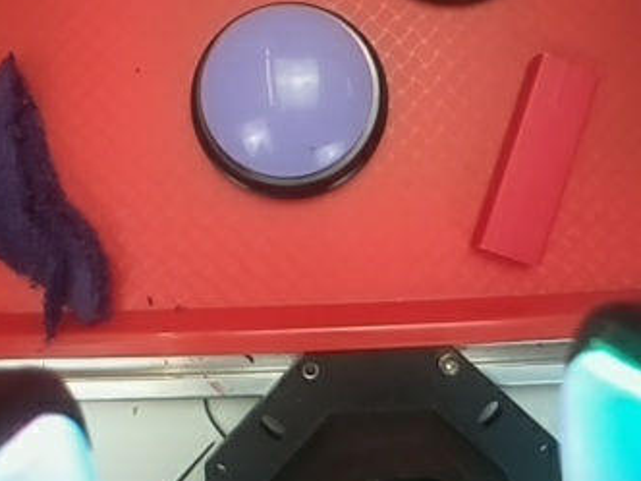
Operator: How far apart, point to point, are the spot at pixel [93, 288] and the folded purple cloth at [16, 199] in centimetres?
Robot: 4.9 cm
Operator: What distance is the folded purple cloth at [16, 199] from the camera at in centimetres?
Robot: 26.5 cm
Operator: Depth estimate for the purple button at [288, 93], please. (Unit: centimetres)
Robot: 25.5 cm
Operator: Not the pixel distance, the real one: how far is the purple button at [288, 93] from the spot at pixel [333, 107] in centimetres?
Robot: 1.9 cm
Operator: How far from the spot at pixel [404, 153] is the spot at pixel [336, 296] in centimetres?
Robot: 7.2 cm
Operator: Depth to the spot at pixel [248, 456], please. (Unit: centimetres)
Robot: 26.7 cm
